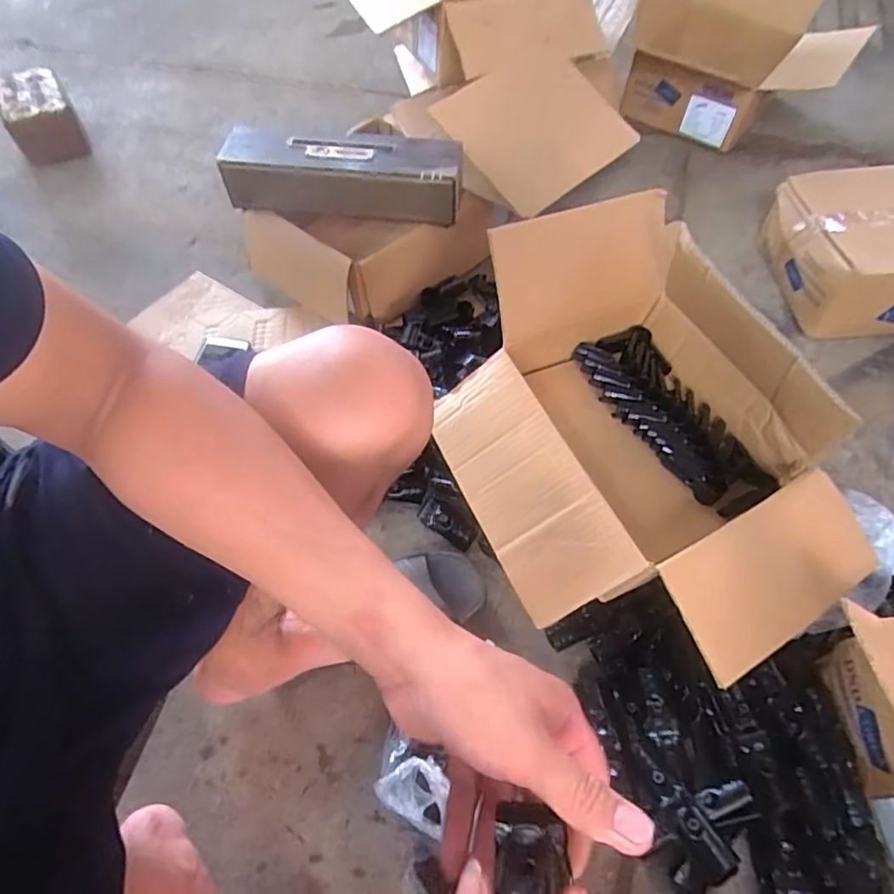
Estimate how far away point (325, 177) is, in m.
0.892
